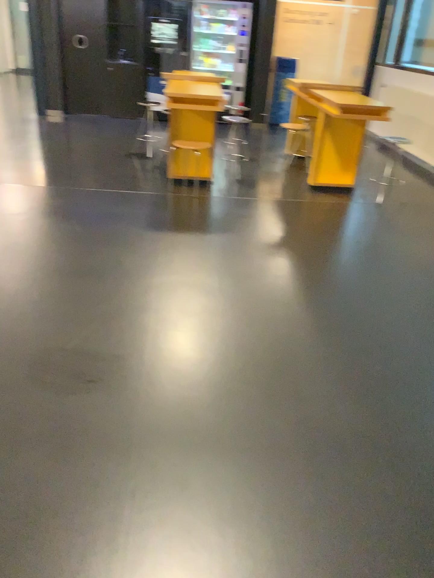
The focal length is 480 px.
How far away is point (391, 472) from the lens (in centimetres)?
175

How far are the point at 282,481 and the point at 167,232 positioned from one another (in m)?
2.33

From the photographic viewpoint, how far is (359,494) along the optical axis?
165 cm

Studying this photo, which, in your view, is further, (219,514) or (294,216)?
(294,216)

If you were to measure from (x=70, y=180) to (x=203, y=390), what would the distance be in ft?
10.8

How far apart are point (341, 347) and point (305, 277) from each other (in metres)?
0.78

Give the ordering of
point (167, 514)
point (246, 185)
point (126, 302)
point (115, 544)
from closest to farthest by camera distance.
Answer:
point (115, 544)
point (167, 514)
point (126, 302)
point (246, 185)

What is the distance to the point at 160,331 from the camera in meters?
2.45

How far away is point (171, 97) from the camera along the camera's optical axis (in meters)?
4.58

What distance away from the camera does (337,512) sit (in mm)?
1584

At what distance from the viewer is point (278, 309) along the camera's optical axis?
2.76 meters

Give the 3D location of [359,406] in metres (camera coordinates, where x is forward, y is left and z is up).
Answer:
(2.06, -0.61, -0.53)

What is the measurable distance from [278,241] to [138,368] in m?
1.84

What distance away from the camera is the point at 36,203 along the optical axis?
4062 millimetres

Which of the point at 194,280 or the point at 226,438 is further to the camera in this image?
the point at 194,280

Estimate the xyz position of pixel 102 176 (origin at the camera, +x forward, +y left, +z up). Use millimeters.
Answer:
(4891, 1165, 1087)

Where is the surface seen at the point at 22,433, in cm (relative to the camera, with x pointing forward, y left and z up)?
(179, 72, -56)

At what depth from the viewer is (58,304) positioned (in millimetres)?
2631

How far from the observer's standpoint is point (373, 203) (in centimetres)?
467

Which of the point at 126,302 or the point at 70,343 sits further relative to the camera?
the point at 126,302

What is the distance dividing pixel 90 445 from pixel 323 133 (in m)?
4.04

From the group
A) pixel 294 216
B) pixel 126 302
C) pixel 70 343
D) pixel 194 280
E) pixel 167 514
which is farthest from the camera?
pixel 294 216

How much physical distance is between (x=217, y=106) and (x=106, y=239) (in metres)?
1.95
